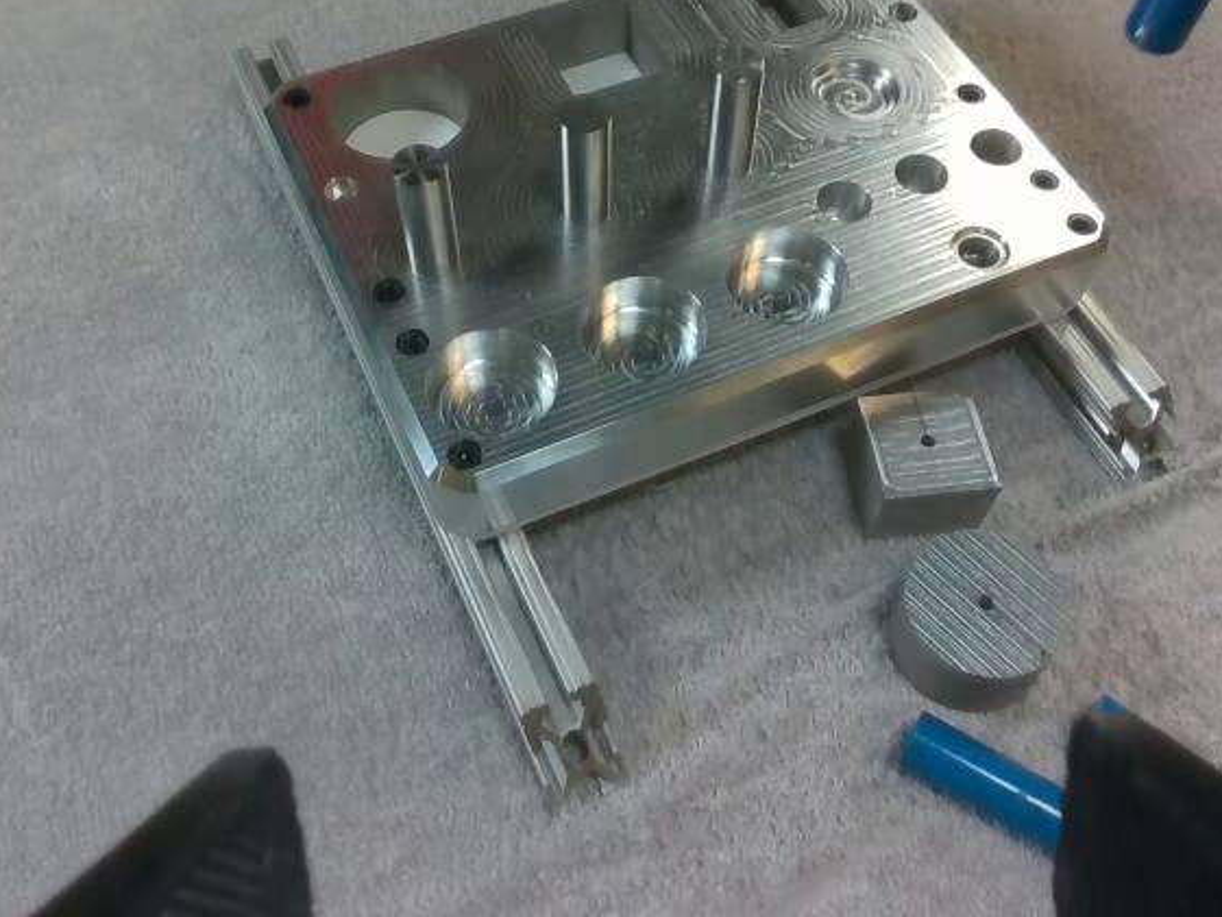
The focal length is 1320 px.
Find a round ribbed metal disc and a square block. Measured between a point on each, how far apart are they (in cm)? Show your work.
Round ribbed metal disc: at (979, 617), depth ≈ 38.7 cm
Square block: at (920, 460), depth ≈ 41.3 cm
Gap across the image ≈ 4.6 cm
Depth gap = 41.3 - 38.7 = 2.6 cm
Total distance = √(gap across the image² + depth gap²) = √(4.6² + 2.6²) = 5.3 cm
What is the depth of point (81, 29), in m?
0.545
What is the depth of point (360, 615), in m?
0.410
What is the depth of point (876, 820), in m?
0.382
